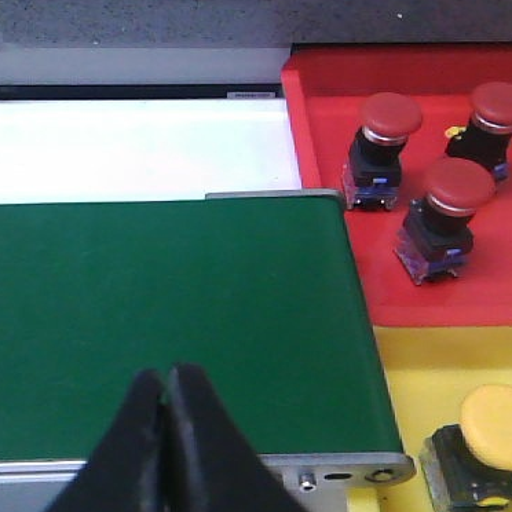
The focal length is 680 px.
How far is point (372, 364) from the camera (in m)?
0.316
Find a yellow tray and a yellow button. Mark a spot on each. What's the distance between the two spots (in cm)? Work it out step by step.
Yellow tray: at (435, 365), depth: about 38.4 cm
Yellow button: at (505, 424), depth: about 28.6 cm
Offset across the image: about 1.2 cm
Depth offset = 38.4 - 28.6 = 9.8 cm
Straight-line distance = sqrt(offset across the image^2 + depth offset^2) = sqrt(1.2^2 + 9.8^2) = 9.9 cm
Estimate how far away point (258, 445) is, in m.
0.291
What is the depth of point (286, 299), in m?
0.339
